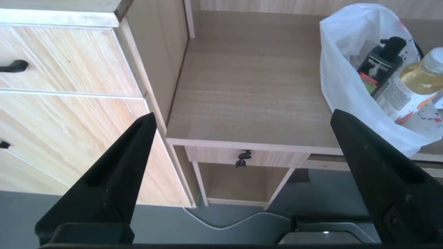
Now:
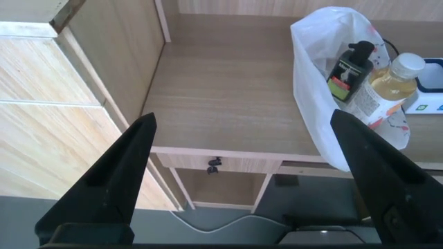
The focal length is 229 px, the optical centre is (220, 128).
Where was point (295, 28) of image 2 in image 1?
[324, 24]
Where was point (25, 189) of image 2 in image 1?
[42, 185]
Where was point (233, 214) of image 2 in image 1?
[246, 210]
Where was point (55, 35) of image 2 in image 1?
[117, 25]
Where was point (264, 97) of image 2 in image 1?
[291, 92]
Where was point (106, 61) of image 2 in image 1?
[149, 54]
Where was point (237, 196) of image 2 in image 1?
[250, 193]
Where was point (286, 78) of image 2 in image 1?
[311, 74]
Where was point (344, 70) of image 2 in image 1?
[373, 65]
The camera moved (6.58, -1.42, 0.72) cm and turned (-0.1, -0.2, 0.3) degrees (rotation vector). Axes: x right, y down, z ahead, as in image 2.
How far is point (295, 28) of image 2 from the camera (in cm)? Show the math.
In image 1: (324, 24)
Lens distortion: small
Without the rotation = (324, 24) rotated by (0.1, 0.2, -0.3) degrees = (325, 23)
Parallax in x = 325 - 295 = 30 px
Pixels from centre = 325 - 220 = 105 px
Depth = (focal length * move right - pixels from centre * move ahead) / parallax = (229 * 6.58 - 105 * 0.72) / 30 = (1506.82 - 75.6) / 30 = 1431.22 / 30 = 47.7 cm
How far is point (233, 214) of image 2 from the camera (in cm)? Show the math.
In image 1: (246, 210)
Lens distortion: small
Without the rotation = (246, 210) rotated by (0.1, 0.2, -0.3) degrees = (247, 209)
Parallax in x = 247 - 233 = 14 px
Pixels from centre = 247 - 220 = 27 px
Depth = (focal length * move right - pixels from centre * move ahead) / parallax = (229 * 6.58 - 27 * 0.72) / 14 = (1506.82 - 19.44) / 14 = 1487.38 / 14 = 106.2 cm
